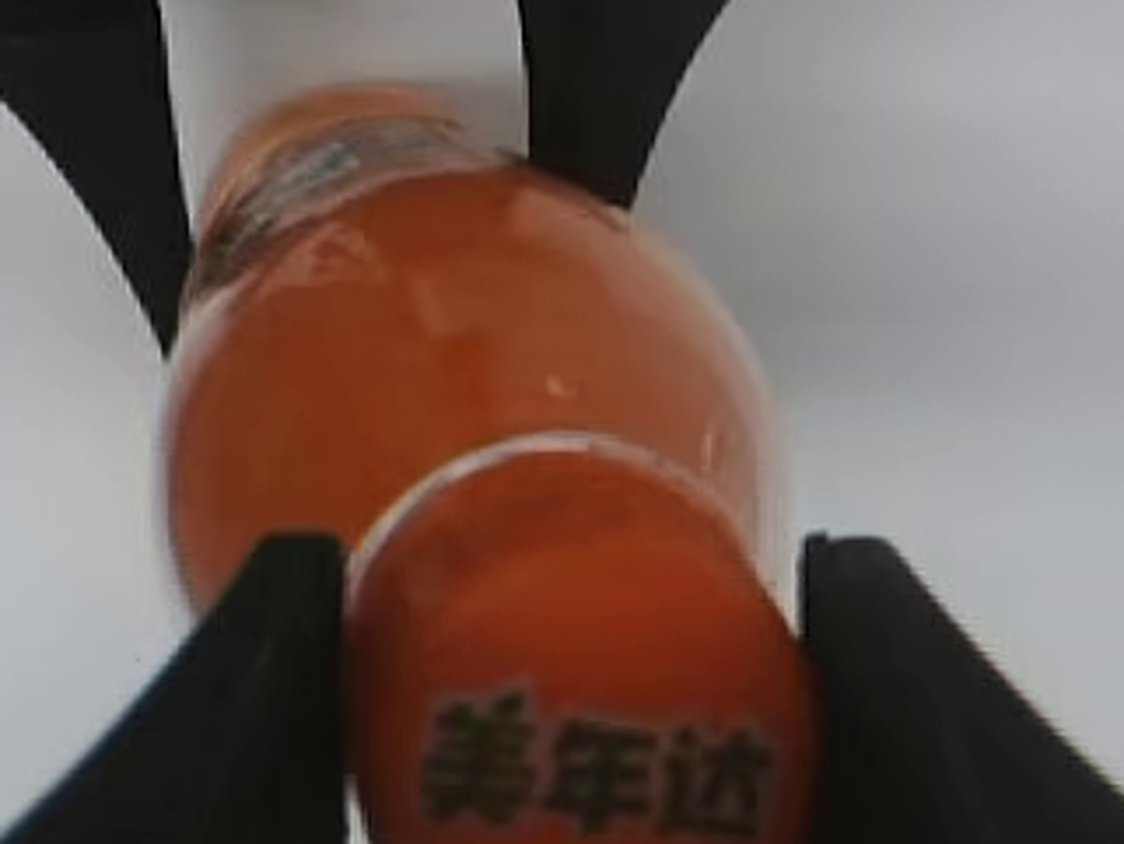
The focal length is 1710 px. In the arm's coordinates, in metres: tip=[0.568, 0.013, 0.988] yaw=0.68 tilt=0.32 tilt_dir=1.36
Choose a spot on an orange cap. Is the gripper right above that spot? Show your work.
Orange cap: at (583, 761)
Where the gripper would land: (579, 678)
Offset right in the image ~ -0.004 m
Offset up in the image ~ 0.002 m
Image right, in the arm's axes = (cos(yaw), sin(yaw)) = (cos(0.68), sin(0.68)) = (0.778, 0.629)
Image up, in the arm's axes = (-sin(yaw), cos(yaw)) = (-0.629, 0.778)
Move = offset right * image right + offset up * image up = -0.004 * (0.778, 0.629) + 0.002 * (-0.629, 0.778) = (-0.004, -0.001) m
Target = tip + move = (0.568, 0.013) + (-0.004, -0.001) = (0.564, 0.012) m
Length of the move = sqrt((-0.004)**2 + (-0.001)**2) = 0.004 m
Lined up (within 0.02 m)? 0.004 < 0.02, so yes
